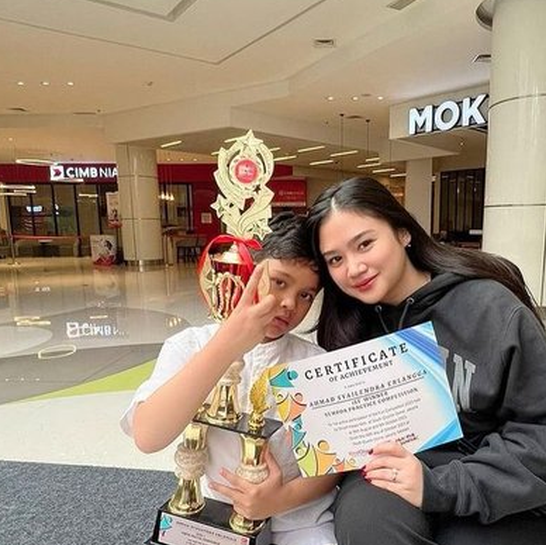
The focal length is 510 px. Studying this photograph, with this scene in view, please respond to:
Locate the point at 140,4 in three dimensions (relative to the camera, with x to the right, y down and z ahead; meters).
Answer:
(-1.46, -3.00, 6.29)

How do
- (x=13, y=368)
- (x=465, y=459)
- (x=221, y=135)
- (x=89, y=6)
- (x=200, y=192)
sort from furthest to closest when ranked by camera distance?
(x=200, y=192)
(x=221, y=135)
(x=89, y=6)
(x=13, y=368)
(x=465, y=459)

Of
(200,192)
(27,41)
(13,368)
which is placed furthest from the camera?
(200,192)

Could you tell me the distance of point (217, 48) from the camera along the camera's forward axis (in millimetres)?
7899

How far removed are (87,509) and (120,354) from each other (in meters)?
3.17

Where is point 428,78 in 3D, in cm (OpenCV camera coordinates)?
(245, -301, 801)

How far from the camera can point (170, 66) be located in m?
8.92

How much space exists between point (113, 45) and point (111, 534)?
786 cm

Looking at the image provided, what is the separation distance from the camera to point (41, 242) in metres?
20.6

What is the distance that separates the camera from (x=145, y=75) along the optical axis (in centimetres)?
947

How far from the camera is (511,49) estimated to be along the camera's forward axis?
5.06 metres

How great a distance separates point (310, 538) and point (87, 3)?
673 centimetres

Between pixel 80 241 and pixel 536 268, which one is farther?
pixel 80 241

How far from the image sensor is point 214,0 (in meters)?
6.11

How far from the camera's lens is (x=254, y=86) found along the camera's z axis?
1010 cm

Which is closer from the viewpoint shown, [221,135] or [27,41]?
[27,41]

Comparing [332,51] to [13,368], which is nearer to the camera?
[13,368]

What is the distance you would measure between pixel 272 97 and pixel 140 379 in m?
7.46

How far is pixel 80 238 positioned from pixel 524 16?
735 inches

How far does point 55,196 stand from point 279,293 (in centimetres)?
2333

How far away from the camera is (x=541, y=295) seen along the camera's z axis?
17.2 ft

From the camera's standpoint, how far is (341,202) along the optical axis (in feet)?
3.30

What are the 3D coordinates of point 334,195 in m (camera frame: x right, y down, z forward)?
(0.13, -0.15, 1.03)
